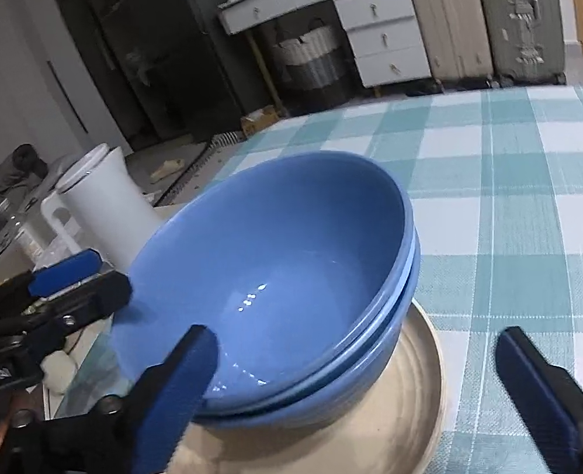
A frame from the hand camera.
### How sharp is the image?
It is somewhat soft, with fine detail smeared, especially in the background.

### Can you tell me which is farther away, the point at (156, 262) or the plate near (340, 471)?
point at (156, 262)

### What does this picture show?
A blue bowl is tilted above a beige plate on a teal-and-white checked tablecloth, with dark gripper parts at the edges and a white jug-like container behind on the left.

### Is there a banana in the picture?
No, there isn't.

